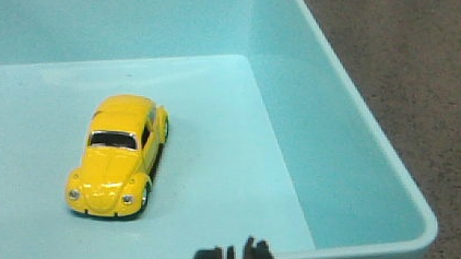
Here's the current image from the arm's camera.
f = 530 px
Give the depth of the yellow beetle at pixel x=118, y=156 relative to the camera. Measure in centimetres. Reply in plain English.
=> The yellow beetle at pixel x=118, y=156 lies at roughly 32.0 cm from the camera.
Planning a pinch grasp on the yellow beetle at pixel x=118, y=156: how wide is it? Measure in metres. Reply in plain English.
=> Width-wise, the yellow beetle at pixel x=118, y=156 comes in at 0.045 m.
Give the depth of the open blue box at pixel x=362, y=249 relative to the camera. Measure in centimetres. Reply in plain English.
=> Relative to the camera, the open blue box at pixel x=362, y=249 sits at a depth of 18.2 cm.
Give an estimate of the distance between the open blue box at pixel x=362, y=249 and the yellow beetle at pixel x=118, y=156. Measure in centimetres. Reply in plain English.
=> The open blue box at pixel x=362, y=249 and the yellow beetle at pixel x=118, y=156 sit about 18.0 cm from each other.
